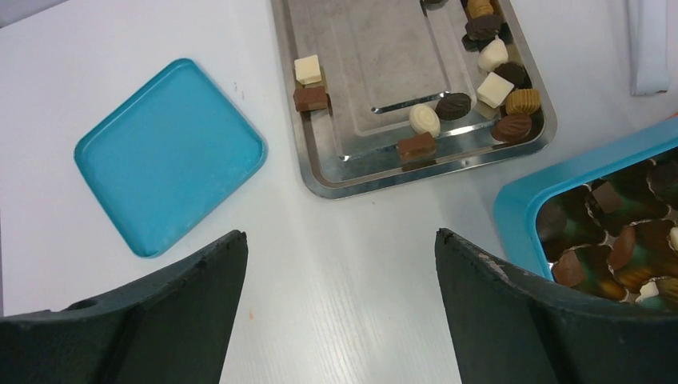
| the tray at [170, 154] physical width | 190 mm |
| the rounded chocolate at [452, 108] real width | 34 mm |
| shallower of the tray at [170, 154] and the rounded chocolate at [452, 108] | The rounded chocolate |
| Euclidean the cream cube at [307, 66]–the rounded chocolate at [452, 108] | 164 mm |
